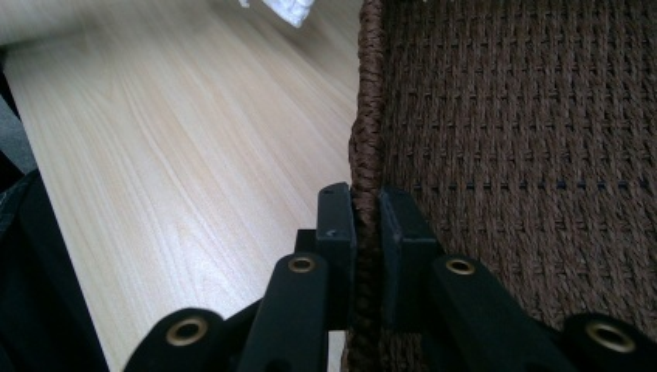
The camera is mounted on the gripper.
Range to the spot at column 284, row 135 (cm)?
Around 24.9 centimeters
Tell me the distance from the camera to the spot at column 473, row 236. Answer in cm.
Around 18.3 centimeters
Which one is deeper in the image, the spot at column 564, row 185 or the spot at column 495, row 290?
The spot at column 564, row 185
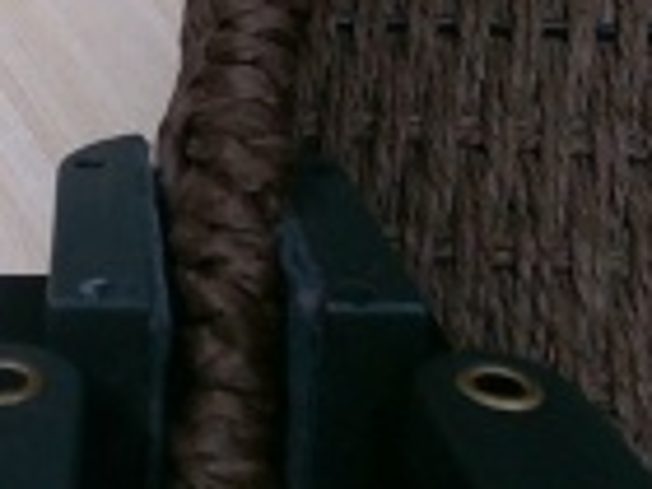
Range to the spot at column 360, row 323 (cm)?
Around 7.7 centimeters
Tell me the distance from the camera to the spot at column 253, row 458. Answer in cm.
Around 8.4 centimeters
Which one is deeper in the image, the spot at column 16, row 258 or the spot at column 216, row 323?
The spot at column 16, row 258
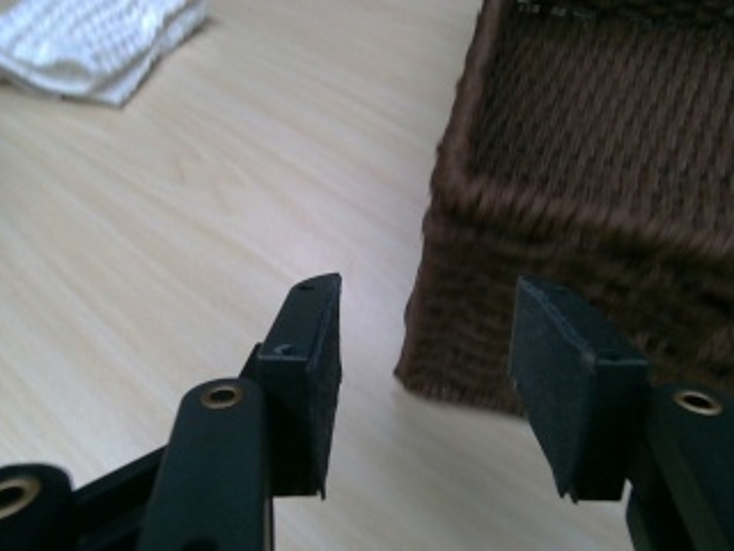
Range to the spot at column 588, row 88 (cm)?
Around 35.6 centimeters
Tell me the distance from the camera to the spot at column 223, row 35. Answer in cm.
Around 41.0 centimeters
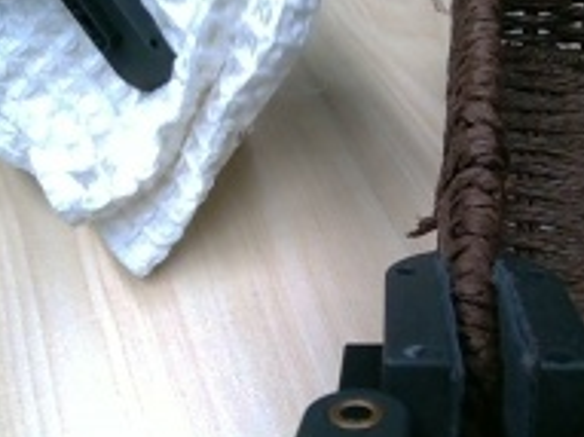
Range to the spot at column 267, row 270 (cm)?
Around 24.3 centimeters
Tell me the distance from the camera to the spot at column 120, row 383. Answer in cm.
Around 22.5 centimeters
